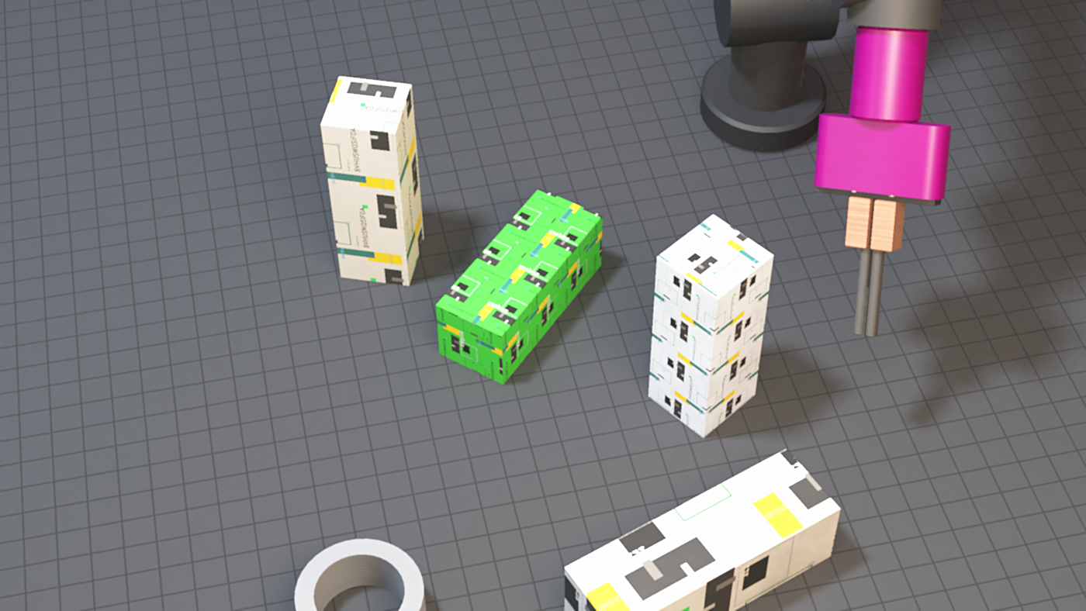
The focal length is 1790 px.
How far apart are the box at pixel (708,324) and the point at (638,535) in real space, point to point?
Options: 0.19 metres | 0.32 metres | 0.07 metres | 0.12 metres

0.19 metres

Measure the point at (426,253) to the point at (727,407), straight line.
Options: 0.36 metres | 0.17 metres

0.36 metres

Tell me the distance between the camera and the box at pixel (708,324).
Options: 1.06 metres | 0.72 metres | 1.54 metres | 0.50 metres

1.54 metres

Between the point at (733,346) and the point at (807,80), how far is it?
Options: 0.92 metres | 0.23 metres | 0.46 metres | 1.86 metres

0.46 metres

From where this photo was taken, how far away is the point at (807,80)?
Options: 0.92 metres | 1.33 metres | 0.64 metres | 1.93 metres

1.93 metres

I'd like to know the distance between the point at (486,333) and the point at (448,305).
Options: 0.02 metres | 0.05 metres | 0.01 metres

0.05 metres

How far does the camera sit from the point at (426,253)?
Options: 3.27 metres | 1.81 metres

1.81 metres

